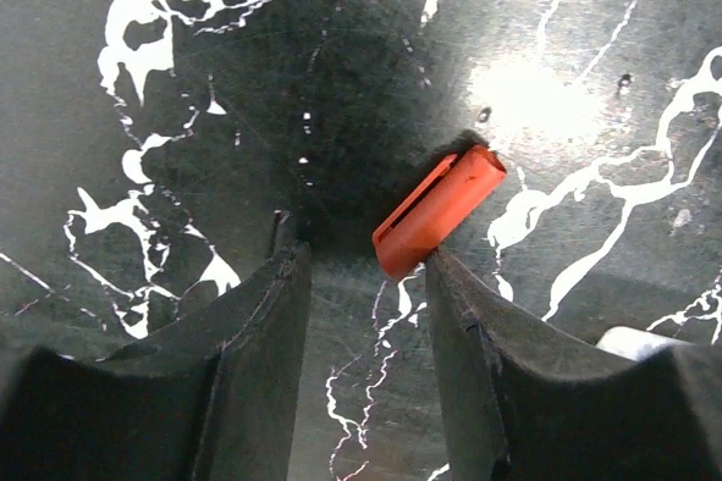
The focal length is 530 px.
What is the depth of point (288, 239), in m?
0.149
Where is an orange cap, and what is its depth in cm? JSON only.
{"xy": [461, 182], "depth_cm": 13.2}
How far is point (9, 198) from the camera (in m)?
0.141
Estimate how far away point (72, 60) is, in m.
0.122
